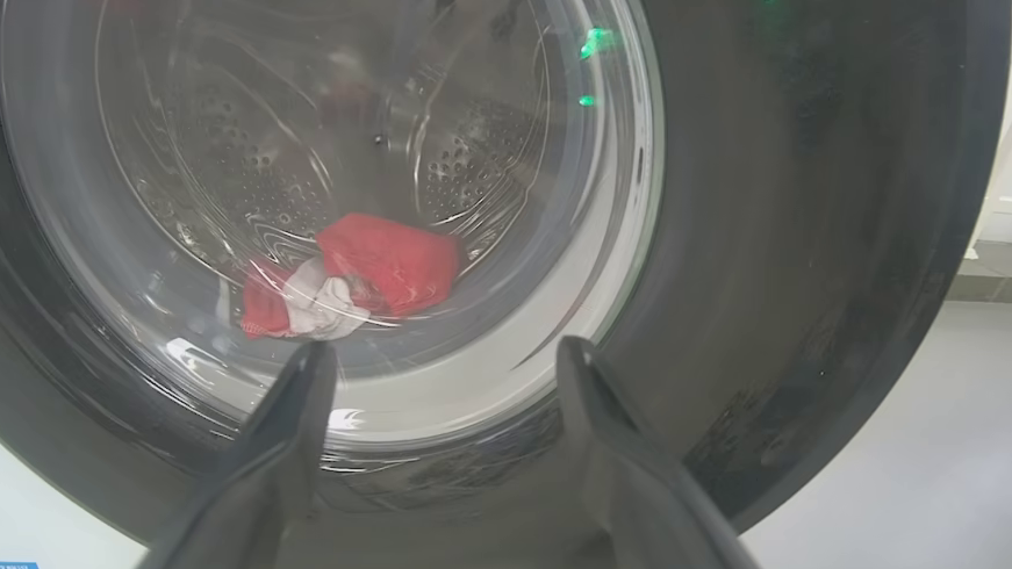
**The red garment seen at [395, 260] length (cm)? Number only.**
9.5

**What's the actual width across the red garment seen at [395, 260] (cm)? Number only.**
6.6

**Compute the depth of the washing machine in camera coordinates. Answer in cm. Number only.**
29.4

